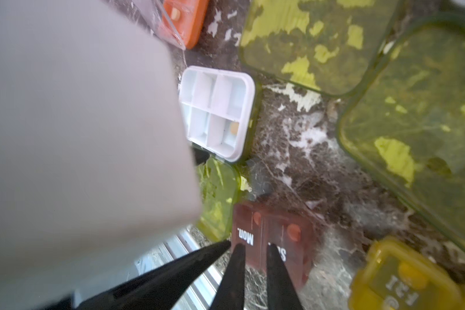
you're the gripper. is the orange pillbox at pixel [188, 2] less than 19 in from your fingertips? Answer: Yes.
